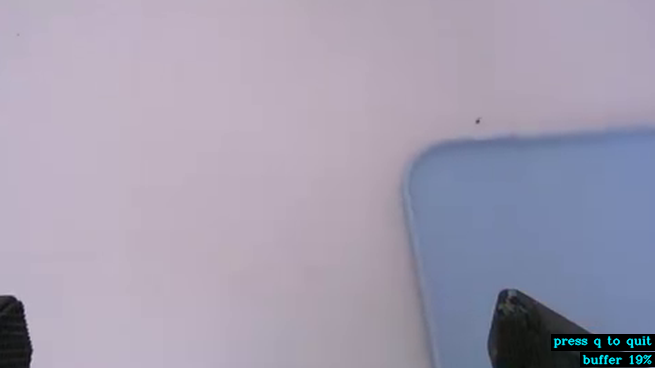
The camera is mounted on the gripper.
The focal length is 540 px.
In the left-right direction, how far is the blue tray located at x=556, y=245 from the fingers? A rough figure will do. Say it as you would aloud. Right by nineteen centimetres.
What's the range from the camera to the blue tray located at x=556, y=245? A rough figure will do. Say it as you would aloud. Thirty-four centimetres.
